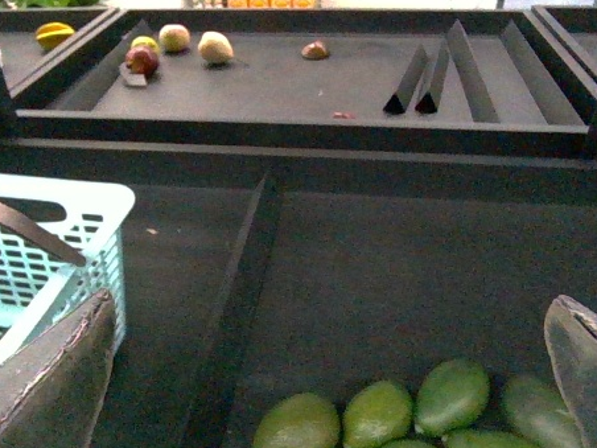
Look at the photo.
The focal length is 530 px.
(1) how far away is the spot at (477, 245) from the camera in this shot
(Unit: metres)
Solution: 0.758 metres.
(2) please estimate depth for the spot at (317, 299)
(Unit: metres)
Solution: 0.673 metres.
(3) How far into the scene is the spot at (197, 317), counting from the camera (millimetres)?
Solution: 642 millimetres.
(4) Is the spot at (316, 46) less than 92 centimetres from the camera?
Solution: No.
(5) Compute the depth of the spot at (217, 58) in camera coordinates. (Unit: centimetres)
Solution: 133.5 centimetres.
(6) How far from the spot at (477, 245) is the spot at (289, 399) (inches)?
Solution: 15.2 inches.
